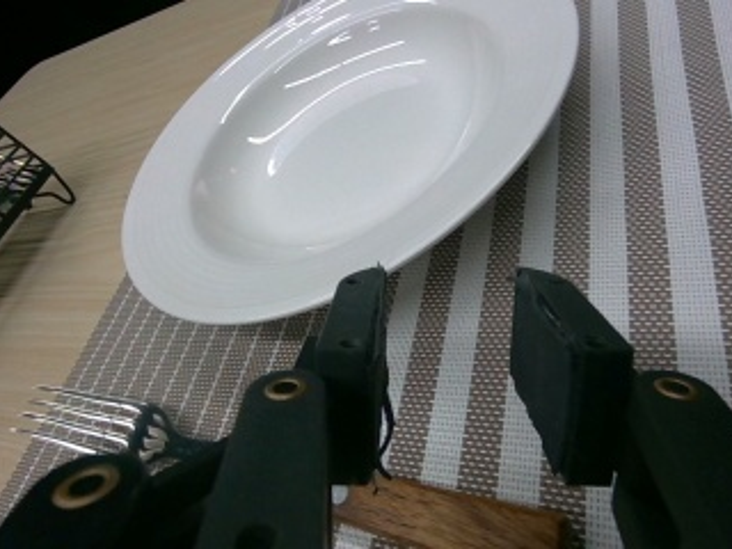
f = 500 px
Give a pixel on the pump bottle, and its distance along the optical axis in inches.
I don't see any pump bottle in this image.
Which is closest to the camera between the plate at (357, 138) and the spot at pixel (76, 104)? Reply in plain English.
Of the two, the plate at (357, 138) and the spot at pixel (76, 104), the one nearest the camera is the plate at (357, 138).
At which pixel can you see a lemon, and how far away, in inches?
I don't see any lemon in this image.
